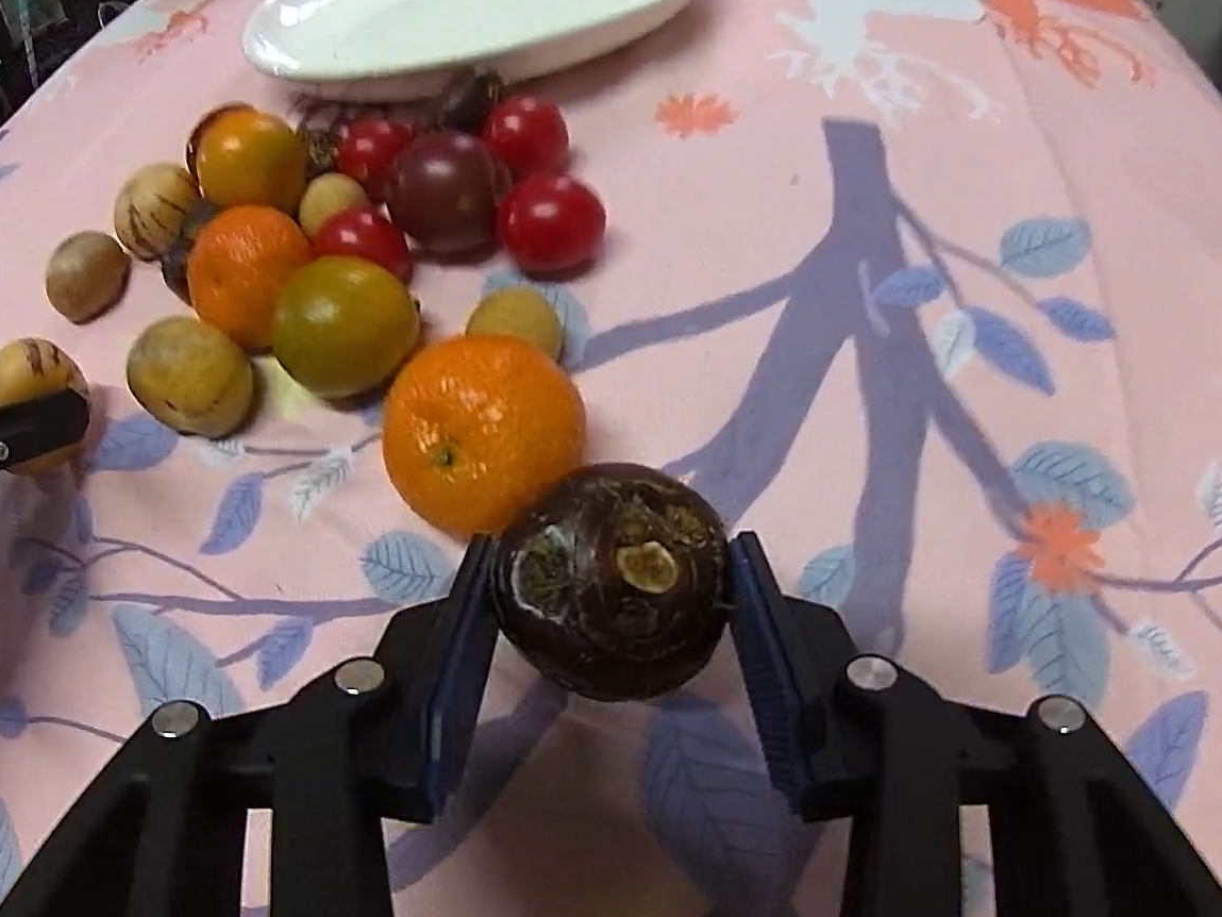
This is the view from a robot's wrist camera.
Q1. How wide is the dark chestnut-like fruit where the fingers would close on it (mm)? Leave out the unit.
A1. 41

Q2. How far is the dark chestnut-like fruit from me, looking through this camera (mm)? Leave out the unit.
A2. 103

